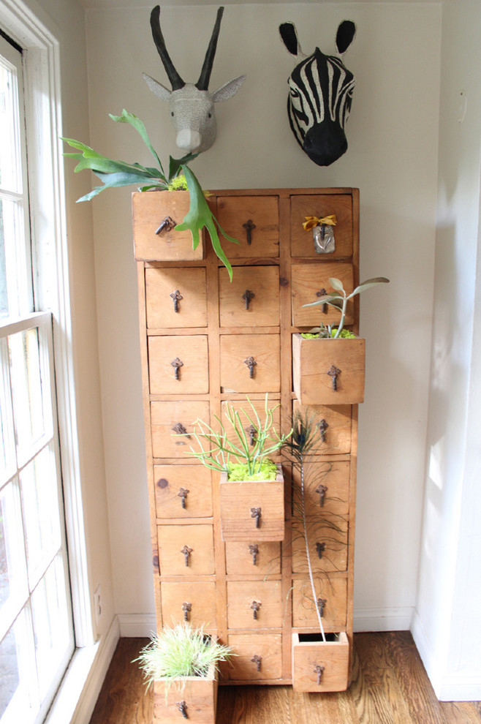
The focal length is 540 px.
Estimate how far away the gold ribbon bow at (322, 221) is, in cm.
177.1
